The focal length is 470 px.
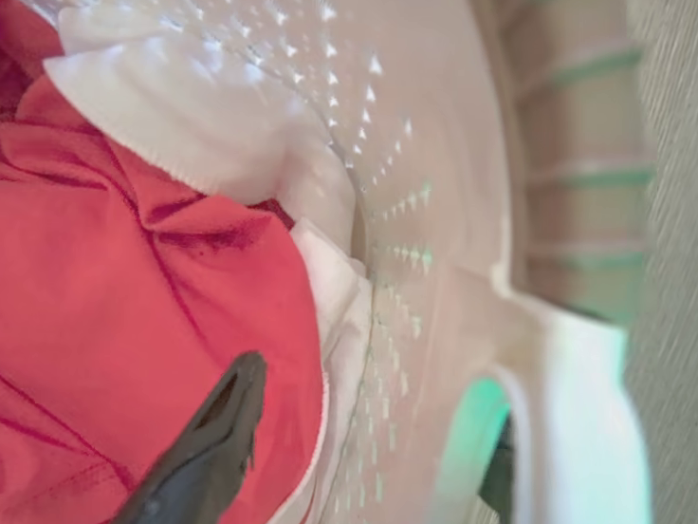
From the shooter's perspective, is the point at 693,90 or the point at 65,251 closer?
the point at 65,251

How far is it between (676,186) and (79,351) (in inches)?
9.44

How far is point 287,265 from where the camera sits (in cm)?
13.9

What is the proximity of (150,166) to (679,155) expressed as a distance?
212 mm

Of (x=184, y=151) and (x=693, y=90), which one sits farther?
(x=693, y=90)

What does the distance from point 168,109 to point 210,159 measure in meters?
0.017

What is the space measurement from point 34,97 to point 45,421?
0.317ft

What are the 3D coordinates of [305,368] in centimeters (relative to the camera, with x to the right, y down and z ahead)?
(-1.3, 3.2, 14.0)

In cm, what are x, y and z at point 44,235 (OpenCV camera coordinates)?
(-8.5, -0.7, 13.2)

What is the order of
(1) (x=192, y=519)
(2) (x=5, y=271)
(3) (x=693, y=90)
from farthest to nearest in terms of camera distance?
(3) (x=693, y=90) → (2) (x=5, y=271) → (1) (x=192, y=519)

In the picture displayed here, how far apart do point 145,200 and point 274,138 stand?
41mm

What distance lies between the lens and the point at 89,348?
0.442 feet

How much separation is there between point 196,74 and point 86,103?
3.0 cm

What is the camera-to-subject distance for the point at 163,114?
0.130 metres

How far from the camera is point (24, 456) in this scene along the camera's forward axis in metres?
0.132

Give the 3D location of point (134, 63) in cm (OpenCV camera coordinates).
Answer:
(-5.7, -5.3, 12.7)

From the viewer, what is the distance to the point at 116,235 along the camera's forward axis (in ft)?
0.444

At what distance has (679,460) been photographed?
0.227 metres

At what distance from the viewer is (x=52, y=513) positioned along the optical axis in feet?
0.444

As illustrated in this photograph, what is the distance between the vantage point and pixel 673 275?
0.698ft

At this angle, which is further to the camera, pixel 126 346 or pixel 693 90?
pixel 693 90

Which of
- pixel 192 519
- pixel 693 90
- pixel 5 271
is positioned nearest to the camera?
pixel 192 519

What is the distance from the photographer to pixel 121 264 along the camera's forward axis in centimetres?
13.4
